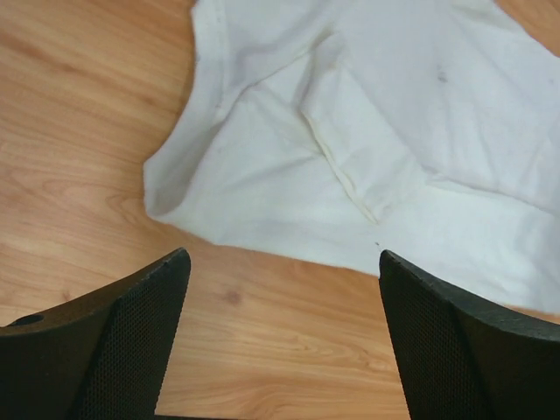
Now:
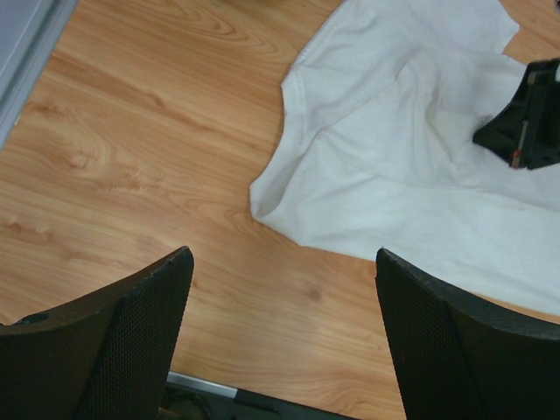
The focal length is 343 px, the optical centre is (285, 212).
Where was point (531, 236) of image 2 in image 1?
[475, 219]
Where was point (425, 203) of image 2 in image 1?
[373, 184]
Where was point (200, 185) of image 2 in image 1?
[67, 160]
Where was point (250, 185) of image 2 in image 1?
[144, 165]
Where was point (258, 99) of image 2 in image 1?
[157, 27]
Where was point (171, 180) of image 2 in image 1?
[16, 151]
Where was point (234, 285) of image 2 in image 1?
hidden
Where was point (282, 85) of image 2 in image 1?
[193, 11]
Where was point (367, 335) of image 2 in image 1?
[293, 336]
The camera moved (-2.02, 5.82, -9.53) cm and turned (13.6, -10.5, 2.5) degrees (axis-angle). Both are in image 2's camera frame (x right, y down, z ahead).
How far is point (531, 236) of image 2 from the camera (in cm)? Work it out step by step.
Match in image 1: (475, 219)
Lens distortion: small
With the camera's turn undone = (475, 219) rotated by (-13.6, 10.5, -2.5) degrees = (578, 298)
Parallax in y = 298 - 236 = 62 px
Pixels from centre = 298 - 212 = 86 px
Depth = (focal length · move down - pixels from centre · move ahead) / parallax = (343 · 5.82 - 86 · (-9.53)) / 62 = (1996.26 - (-819.58)) / 62 = 2815.84 / 62 = 45.4 cm
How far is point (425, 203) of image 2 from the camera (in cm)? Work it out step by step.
Match in image 1: (373, 184)
Lens distortion: small
With the camera's turn undone = (373, 184) rotated by (-13.6, 10.5, -2.5) degrees = (446, 261)
Parallax in y = 261 - 203 = 58 px
Pixels from centre = 261 - 212 = 49 px
Depth = (focal length · move down - pixels from centre · move ahead) / parallax = (343 · 5.82 - 49 · (-9.53)) / 58 = (1996.26 - (-466.97)) / 58 = 2463.23 / 58 = 42.5 cm
